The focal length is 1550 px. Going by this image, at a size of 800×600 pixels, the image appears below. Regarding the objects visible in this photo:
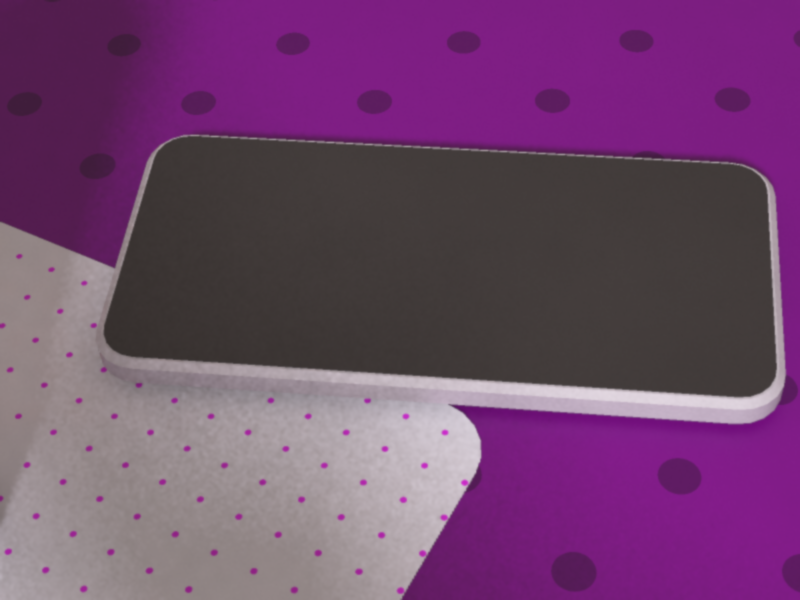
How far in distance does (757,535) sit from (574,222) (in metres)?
0.084

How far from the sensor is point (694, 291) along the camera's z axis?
0.338 meters

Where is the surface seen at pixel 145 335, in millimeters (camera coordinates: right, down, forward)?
(-55, 8, 336)

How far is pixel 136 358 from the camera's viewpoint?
1.092ft

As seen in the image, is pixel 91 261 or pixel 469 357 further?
pixel 91 261

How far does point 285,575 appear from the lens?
0.307 m

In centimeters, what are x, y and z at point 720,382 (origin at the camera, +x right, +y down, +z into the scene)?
(6.7, 1.7, 32.3)

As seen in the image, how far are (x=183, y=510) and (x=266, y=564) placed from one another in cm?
2.2

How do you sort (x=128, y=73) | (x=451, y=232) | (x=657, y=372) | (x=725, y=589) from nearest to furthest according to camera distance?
(x=725, y=589)
(x=657, y=372)
(x=451, y=232)
(x=128, y=73)

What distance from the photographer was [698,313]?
0.335 meters

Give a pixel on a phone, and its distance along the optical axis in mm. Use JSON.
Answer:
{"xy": [452, 278], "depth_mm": 344}

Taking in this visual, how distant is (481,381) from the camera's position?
0.325 m

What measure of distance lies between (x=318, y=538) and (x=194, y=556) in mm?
25

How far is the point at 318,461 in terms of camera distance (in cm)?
32.4

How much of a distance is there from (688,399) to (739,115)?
0.314 ft

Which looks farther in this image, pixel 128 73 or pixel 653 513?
pixel 128 73

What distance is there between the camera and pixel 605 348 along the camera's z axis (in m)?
0.329

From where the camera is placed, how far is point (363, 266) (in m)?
0.347
